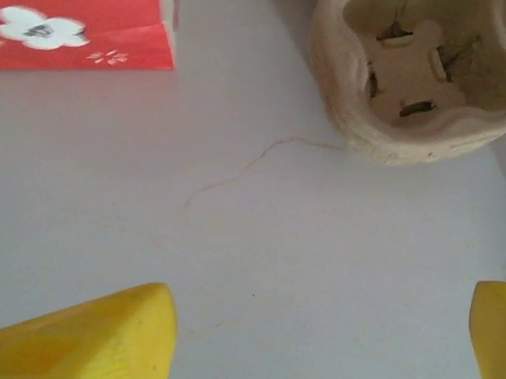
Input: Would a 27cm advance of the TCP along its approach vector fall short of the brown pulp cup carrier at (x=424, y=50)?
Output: nope
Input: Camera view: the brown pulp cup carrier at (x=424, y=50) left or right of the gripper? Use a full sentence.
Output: For alignment with the brown pulp cup carrier at (x=424, y=50), the direction of travel is right.
